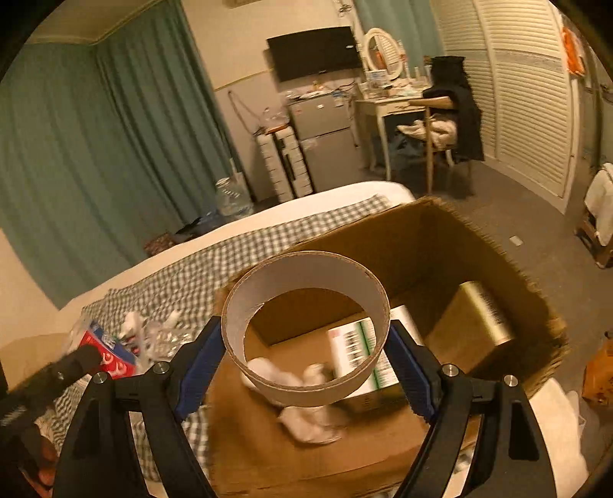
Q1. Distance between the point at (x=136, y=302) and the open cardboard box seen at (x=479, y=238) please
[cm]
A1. approximately 72.3 centimetres

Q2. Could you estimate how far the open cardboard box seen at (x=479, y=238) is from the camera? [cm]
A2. approximately 18.4 centimetres

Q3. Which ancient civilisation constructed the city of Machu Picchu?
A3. The Inca civilisation constructed Machu Picchu.

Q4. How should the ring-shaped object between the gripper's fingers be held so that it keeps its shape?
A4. Gently, without squeezing hard.

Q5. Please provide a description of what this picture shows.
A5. A gripper holds a pale ring above an open cardboard box on a table with a checked cloth, in a room with teal curtains, a wall-mounted screen and a dressing table.

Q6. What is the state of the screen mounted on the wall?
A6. Dark, apparently switched off.

